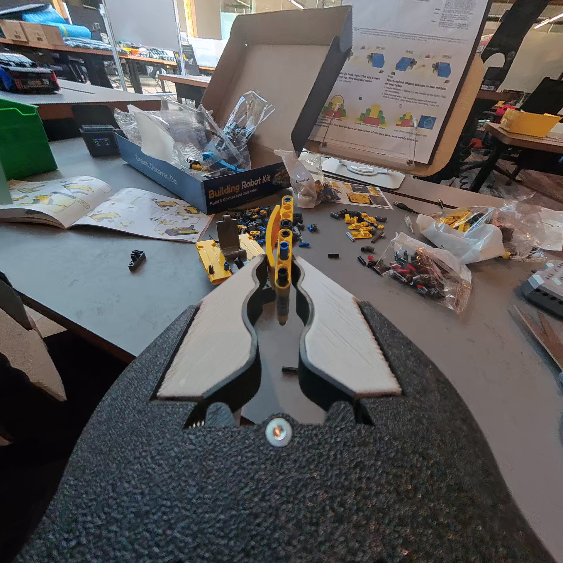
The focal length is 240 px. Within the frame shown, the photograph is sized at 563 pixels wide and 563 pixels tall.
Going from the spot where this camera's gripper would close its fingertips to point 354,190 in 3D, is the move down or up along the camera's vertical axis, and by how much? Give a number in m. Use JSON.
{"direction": "up", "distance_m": 0.200}

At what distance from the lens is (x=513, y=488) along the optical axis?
0.533 feet

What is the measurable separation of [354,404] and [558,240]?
611mm

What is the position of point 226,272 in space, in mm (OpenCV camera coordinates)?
(-58, -9, 250)

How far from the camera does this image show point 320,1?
480.6 cm

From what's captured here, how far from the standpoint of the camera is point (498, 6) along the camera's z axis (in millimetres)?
3328

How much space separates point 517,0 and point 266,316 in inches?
83.13

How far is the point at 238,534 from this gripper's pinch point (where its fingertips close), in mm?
127

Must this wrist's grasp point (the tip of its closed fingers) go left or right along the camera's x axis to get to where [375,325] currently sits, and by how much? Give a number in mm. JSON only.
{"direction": "right", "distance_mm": 34}

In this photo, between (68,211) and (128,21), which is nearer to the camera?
(68,211)

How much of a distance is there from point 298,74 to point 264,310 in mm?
543

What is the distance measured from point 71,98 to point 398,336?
39.00 inches

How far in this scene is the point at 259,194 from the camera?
18.07 inches

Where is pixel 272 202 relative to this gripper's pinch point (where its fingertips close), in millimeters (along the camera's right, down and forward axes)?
(-17, -142, 312)

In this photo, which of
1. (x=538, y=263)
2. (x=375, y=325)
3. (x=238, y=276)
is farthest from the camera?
(x=538, y=263)

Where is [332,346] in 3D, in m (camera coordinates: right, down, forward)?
(0.017, 0.021, 0.077)

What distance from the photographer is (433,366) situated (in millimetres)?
72

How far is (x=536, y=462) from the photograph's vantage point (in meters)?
0.18

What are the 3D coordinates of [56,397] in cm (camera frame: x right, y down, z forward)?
(-18.2, 9.4, 19.1)

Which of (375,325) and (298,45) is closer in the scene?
(375,325)

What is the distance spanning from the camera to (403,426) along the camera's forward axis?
5.7cm

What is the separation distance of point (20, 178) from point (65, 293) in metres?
0.36

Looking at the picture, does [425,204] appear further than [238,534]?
Yes

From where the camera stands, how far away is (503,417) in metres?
0.20

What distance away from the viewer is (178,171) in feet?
1.29

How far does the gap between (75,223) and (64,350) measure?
174mm

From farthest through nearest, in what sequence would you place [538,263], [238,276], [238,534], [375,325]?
1. [538,263]
2. [238,276]
3. [375,325]
4. [238,534]
